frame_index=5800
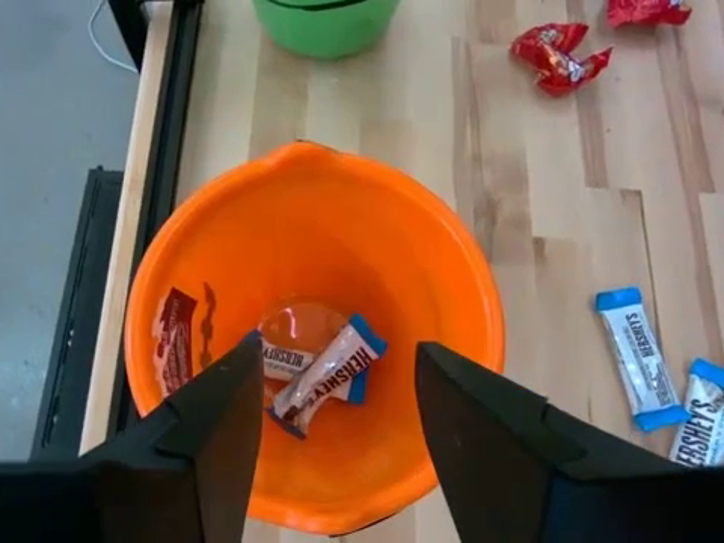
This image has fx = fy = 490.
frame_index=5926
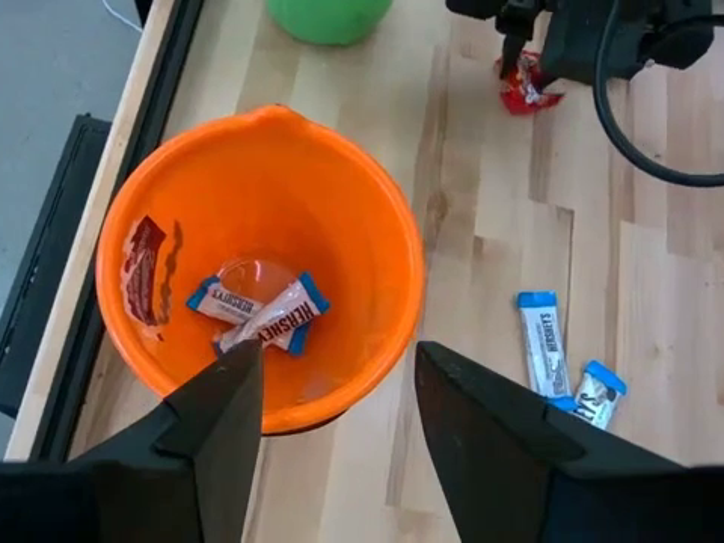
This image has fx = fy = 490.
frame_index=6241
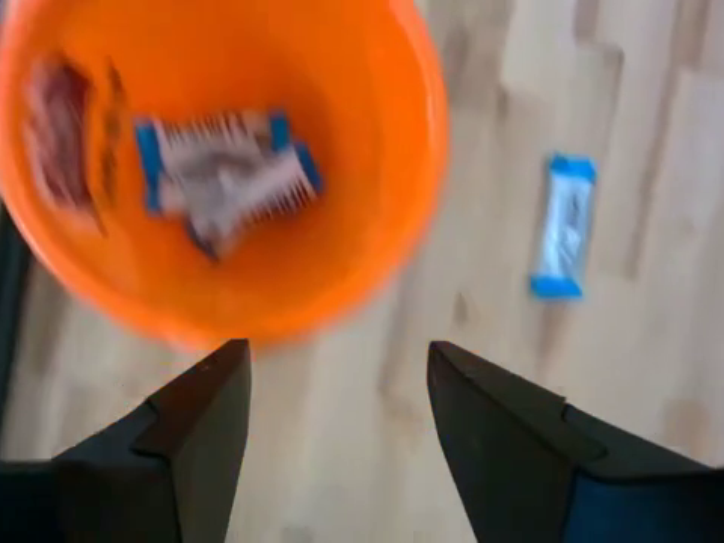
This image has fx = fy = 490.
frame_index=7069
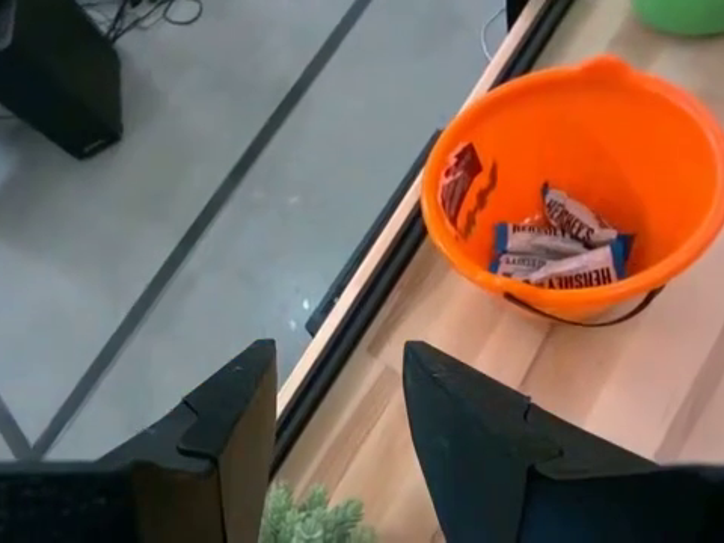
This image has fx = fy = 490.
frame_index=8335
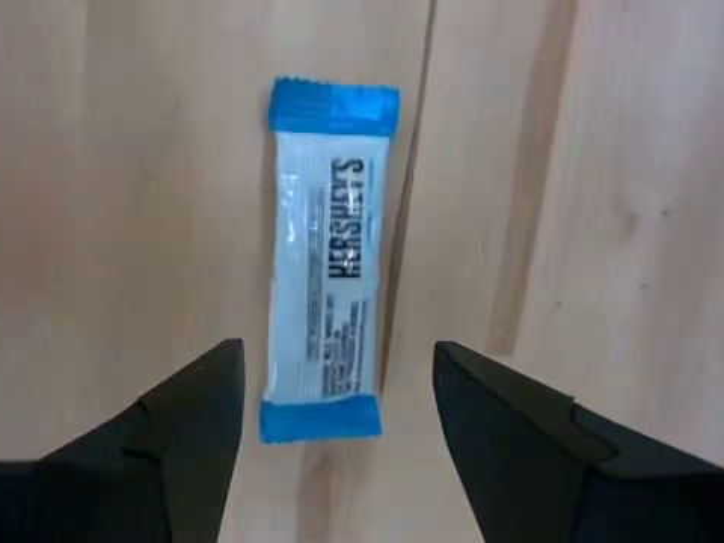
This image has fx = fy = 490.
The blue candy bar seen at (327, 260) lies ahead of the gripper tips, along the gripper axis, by 2.6 cm.
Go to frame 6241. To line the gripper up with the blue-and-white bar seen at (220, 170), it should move 5.5 cm to the left and 1.6 cm up.
